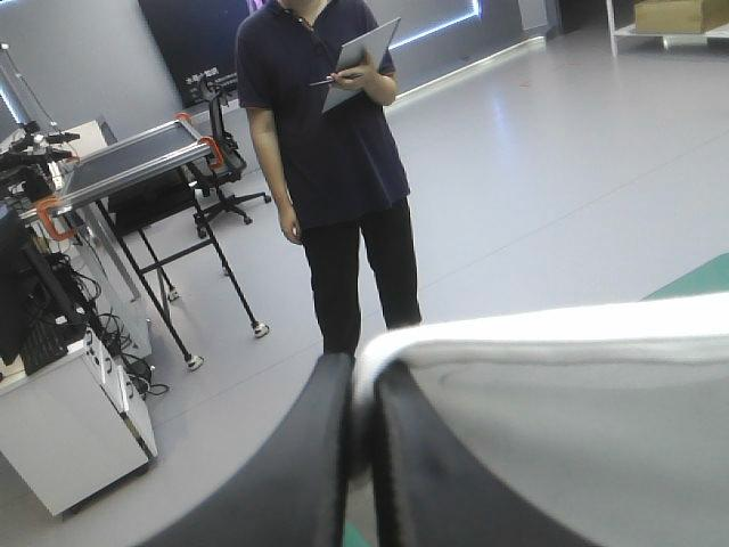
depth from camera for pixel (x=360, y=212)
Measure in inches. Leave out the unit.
69.9
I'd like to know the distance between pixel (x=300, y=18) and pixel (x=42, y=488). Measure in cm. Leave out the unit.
185.9
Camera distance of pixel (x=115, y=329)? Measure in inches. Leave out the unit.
113.7
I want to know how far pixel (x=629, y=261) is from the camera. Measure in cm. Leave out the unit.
236.6
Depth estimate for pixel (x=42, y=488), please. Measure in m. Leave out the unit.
2.051
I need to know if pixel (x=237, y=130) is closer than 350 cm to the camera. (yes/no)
No.
